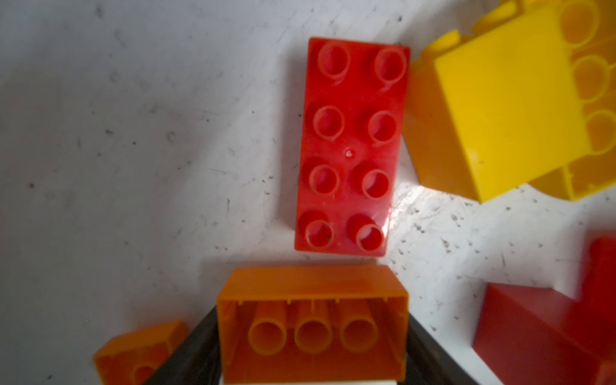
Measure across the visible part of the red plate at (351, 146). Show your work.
Physical size ≈ 3.1 cm
Opposite edges: (301, 144), (398, 151)
Size in pixels = √((398 − 301)² + (151 − 144)²) = 97 px
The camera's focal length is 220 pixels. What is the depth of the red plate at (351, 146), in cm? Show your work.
Depth = focal length × physical size / size in pixels = 220 × 3.1 / 97 = 7.0 cm
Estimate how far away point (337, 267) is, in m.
0.09
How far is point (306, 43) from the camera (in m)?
0.08
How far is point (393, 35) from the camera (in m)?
0.08
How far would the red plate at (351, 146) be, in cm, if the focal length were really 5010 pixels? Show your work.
Depth = focal length × physical size / size in pixels = 5010 × 3.1 / 97 = 160.1 cm
